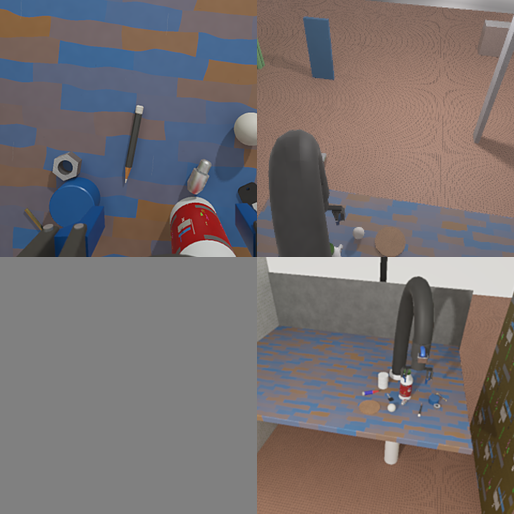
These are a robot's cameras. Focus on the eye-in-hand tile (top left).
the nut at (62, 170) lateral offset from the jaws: left: 11.7 cm
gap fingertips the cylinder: 14.8 cm
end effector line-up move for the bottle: right: 2.6 cm and down: 4.6 cm
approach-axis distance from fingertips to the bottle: 6.0 cm
